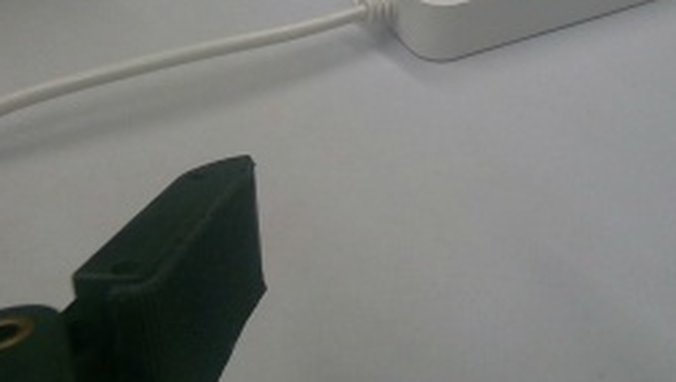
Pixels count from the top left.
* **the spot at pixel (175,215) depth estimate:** 3in.
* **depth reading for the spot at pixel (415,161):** 9in.
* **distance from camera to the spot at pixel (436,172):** 9in.
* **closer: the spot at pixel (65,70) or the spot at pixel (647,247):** The spot at pixel (647,247).
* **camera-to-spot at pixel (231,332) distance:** 3in.
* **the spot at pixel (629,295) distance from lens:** 7in.
